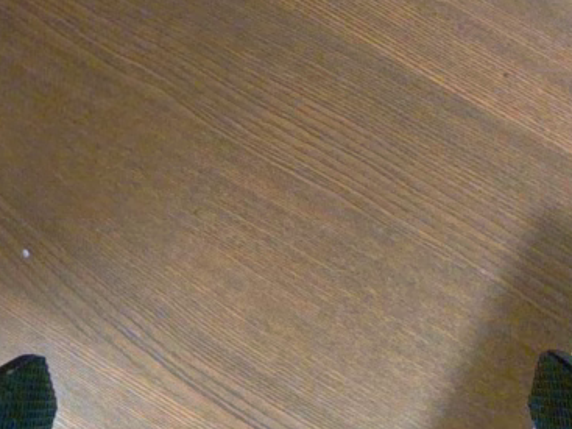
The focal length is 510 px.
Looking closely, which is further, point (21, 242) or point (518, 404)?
point (21, 242)

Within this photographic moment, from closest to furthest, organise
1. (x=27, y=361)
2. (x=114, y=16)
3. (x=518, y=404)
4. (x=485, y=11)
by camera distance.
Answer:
1. (x=27, y=361)
2. (x=518, y=404)
3. (x=485, y=11)
4. (x=114, y=16)

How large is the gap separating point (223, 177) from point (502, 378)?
23.3cm

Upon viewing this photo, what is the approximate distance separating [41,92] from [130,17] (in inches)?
3.42

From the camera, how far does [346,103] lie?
359 mm

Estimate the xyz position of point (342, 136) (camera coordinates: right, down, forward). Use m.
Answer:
(0.040, -0.055, 0.357)

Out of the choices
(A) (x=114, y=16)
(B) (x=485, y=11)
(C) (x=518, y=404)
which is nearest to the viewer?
(C) (x=518, y=404)

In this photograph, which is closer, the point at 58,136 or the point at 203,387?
the point at 203,387

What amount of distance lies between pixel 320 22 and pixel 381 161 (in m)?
0.11

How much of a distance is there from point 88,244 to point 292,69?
19.3 cm

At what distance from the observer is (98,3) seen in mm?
381

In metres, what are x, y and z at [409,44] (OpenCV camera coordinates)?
(0.089, -0.122, 0.358)

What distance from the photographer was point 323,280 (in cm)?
34.9

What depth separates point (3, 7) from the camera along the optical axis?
38.8cm

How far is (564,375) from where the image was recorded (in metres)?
0.08

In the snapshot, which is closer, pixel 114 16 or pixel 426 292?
pixel 426 292

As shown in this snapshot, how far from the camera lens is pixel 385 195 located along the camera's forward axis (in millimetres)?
351

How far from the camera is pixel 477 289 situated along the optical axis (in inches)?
13.39

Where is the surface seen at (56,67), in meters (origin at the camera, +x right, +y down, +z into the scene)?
(-0.172, -0.110, 0.379)

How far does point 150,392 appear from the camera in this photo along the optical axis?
0.35 metres

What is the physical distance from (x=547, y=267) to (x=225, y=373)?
230 mm

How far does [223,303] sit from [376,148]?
15.1 cm

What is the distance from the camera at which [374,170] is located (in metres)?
0.35
